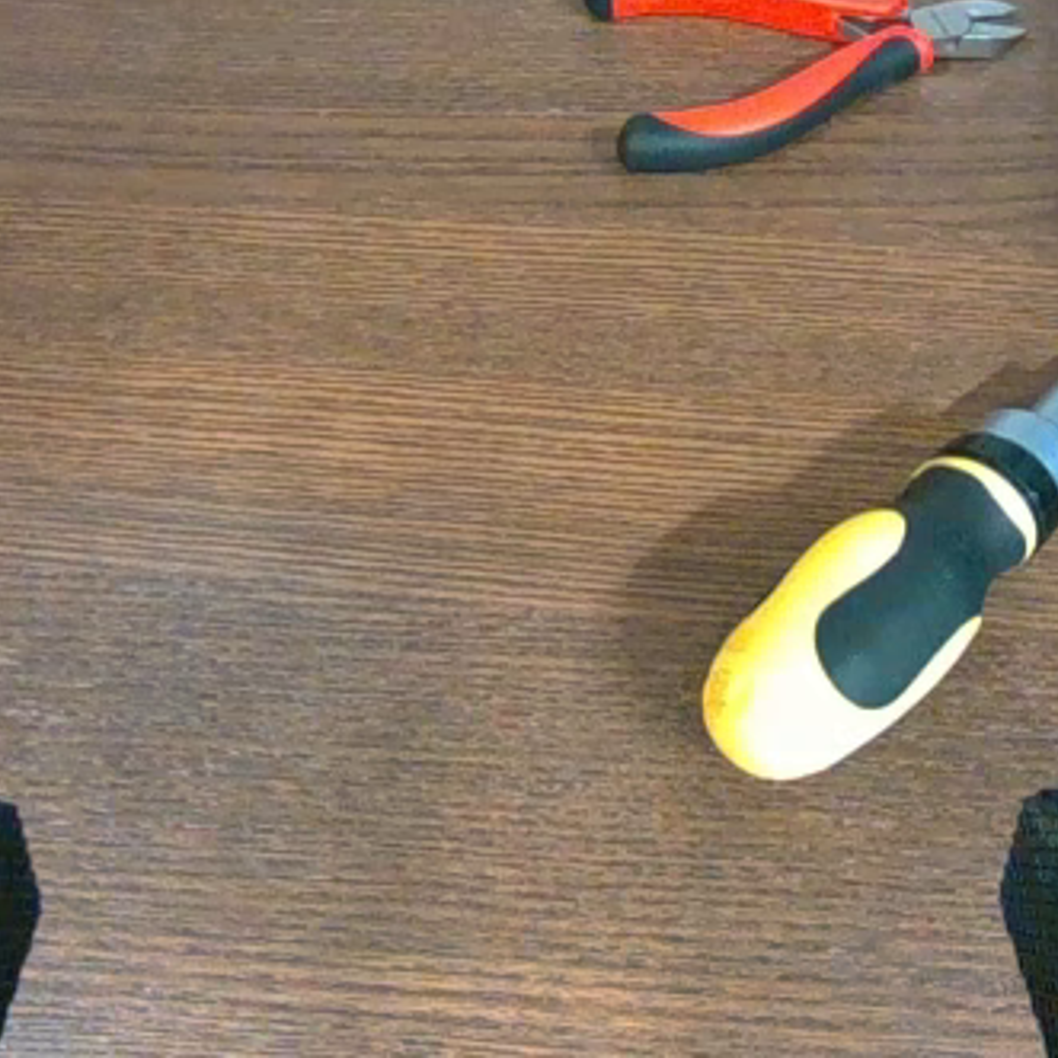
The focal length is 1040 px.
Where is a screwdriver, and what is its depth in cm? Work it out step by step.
Position in the image: (861, 628)
Opposite edges: (877, 512), (981, 616)
Span in pixels = √((981 − 877)² + (616 − 512)²) = 147 px
True span ≈ 2.4 cm
Distance = focal length × true span / span in pixels = 1040 × 2.4 / 147 = 17.0 cm
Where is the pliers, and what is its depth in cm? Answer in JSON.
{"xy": [896, 36], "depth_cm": 25.2}
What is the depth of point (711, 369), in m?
0.223
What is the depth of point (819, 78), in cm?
24.6
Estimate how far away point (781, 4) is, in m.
0.265
